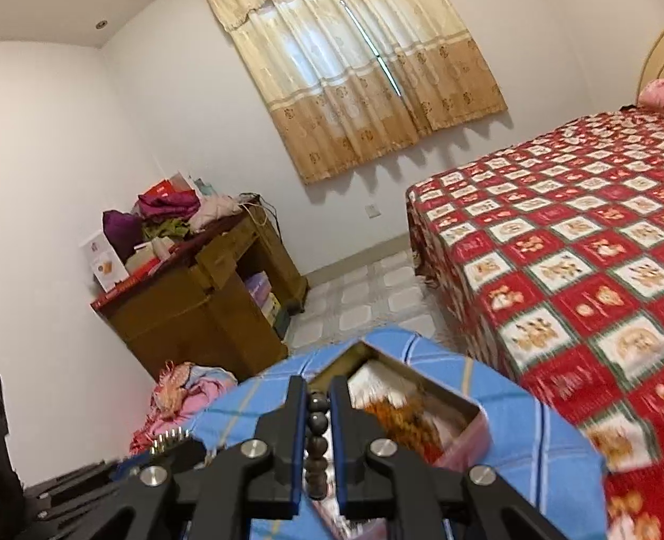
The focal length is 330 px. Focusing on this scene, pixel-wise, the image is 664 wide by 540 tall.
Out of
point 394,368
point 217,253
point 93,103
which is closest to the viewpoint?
point 394,368

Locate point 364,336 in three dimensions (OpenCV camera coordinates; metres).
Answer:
(0.047, 0.095, 0.454)

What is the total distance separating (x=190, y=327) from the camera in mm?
1225

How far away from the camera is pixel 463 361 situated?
0.327 m

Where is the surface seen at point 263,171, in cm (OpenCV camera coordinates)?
(-45.6, -67.7, 210.4)

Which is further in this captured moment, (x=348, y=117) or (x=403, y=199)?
(x=403, y=199)

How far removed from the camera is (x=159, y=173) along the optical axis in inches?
80.95

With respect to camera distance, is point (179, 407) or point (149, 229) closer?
point (179, 407)

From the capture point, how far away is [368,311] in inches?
68.58

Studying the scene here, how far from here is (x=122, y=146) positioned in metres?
1.734

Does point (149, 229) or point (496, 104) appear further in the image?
point (496, 104)

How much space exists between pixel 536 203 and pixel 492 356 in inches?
14.86

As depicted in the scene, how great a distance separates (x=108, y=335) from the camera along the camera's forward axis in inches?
47.95

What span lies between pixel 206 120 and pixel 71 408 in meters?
1.918

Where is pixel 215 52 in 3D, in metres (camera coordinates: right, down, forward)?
(-0.759, -1.528, 1.764)

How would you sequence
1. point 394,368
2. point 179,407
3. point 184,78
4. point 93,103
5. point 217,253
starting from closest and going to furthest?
point 394,368
point 179,407
point 217,253
point 93,103
point 184,78

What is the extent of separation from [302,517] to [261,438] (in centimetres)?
24.5

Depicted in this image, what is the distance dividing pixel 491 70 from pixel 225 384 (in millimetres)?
2394

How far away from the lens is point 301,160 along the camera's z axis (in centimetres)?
201.5

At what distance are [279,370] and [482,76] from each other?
214.4 centimetres

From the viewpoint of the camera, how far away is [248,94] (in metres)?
1.889

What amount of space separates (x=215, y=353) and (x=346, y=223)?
1312 mm

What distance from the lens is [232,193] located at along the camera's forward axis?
7.117 ft
